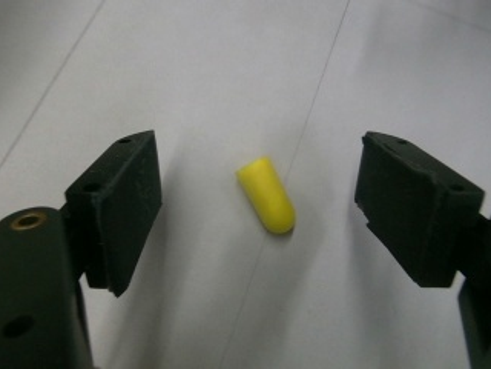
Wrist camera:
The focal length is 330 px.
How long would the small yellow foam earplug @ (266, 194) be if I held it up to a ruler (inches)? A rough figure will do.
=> 1 in
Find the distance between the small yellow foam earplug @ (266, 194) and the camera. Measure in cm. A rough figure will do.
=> 10 cm
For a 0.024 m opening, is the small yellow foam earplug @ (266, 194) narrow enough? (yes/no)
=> yes
